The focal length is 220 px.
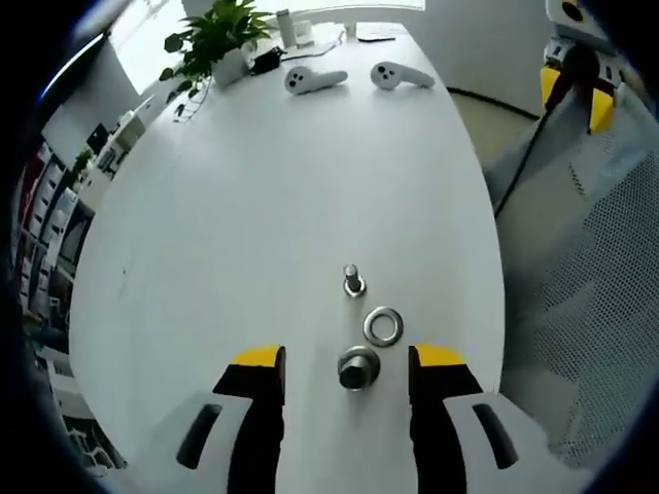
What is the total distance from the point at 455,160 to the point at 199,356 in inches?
16.21

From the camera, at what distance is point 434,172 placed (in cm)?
24.8

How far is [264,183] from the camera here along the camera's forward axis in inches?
10.73

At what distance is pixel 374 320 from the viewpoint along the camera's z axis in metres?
0.19

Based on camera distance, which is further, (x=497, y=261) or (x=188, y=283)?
(x=188, y=283)

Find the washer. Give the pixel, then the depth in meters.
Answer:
(383, 325), 0.190 meters

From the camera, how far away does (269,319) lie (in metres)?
0.20

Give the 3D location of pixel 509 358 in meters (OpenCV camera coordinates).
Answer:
(0.182, 0.119, 0.166)

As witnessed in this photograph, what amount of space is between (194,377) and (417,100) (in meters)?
0.56

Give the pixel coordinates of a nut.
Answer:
[358, 366]

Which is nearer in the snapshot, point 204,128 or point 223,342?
point 223,342

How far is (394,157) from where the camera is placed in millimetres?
263

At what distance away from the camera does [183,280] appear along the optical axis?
0.23 m

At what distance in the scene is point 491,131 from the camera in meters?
1.30

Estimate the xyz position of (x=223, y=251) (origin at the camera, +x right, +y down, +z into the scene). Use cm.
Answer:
(-14.7, 0.1, 24.0)

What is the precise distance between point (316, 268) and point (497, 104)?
256.8cm

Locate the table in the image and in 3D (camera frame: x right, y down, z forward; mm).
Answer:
[257,207], at (-108, -55, 258)

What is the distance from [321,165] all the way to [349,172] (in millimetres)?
40

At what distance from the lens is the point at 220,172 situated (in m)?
0.30

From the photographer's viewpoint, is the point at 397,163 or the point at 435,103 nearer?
the point at 397,163
